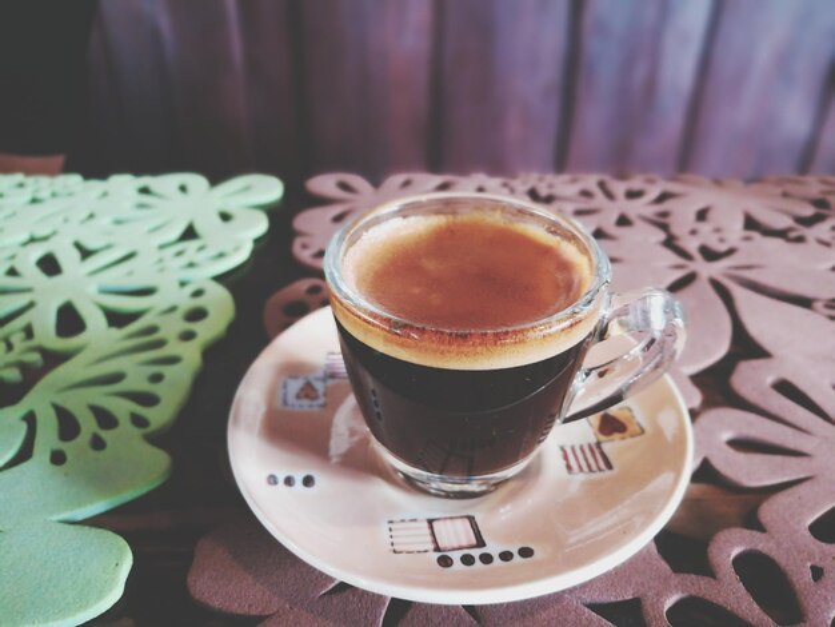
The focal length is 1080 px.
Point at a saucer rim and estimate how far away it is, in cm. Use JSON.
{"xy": [483, 591], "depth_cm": 23.1}
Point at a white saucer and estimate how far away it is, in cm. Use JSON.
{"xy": [432, 532], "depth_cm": 25.6}
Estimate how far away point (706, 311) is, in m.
0.333
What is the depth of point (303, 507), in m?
0.258
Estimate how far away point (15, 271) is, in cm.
34.6
